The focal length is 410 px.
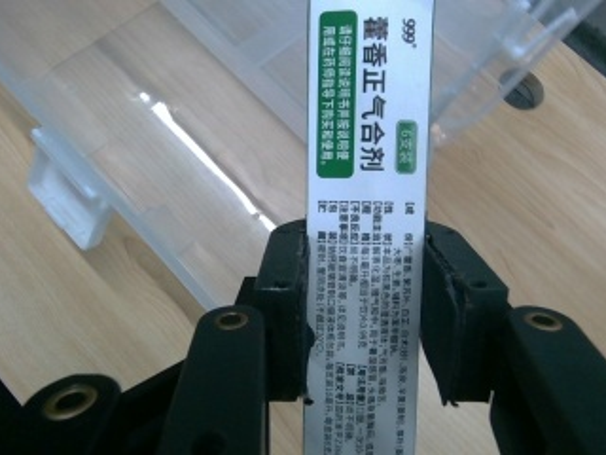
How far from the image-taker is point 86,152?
0.37m

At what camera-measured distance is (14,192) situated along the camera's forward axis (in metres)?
0.35

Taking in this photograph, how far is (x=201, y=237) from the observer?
35.2 centimetres

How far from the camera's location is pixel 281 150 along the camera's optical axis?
0.38 metres

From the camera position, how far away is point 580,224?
0.37 meters

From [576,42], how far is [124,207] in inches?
55.46

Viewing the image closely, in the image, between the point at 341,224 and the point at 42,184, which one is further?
the point at 42,184

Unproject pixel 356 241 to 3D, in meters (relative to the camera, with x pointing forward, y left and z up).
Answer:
(0.095, -0.013, -0.003)

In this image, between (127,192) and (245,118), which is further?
(245,118)

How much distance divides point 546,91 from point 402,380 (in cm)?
43.0

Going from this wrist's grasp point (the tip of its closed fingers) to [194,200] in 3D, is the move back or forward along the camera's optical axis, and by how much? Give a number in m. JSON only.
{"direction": "forward", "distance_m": 0.249}

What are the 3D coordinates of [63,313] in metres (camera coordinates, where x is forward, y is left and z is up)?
(0.330, 0.186, -0.067)

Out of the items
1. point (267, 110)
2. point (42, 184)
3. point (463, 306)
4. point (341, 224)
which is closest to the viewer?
point (463, 306)

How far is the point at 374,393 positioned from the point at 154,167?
32.1cm

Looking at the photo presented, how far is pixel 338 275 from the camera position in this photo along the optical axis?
0.10 m

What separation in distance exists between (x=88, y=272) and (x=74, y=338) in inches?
2.04

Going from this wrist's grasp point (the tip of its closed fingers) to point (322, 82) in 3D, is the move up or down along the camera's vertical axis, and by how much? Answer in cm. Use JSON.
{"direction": "up", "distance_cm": 4.0}

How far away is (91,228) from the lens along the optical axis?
28.0 cm

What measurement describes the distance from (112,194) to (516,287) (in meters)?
0.33

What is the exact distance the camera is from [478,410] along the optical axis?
32.2 cm

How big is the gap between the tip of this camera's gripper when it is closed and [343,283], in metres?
0.02

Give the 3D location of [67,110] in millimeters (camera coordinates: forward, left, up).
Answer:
(378, 211, 105)

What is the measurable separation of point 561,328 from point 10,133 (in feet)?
1.43

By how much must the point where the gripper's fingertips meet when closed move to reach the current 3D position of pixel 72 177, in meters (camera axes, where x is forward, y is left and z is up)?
(0.147, 0.156, 0.037)

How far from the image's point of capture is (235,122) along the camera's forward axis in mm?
383

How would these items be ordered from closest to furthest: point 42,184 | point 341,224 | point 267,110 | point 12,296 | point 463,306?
point 463,306 < point 341,224 < point 42,184 < point 12,296 < point 267,110

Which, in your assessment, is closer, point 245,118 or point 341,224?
point 341,224
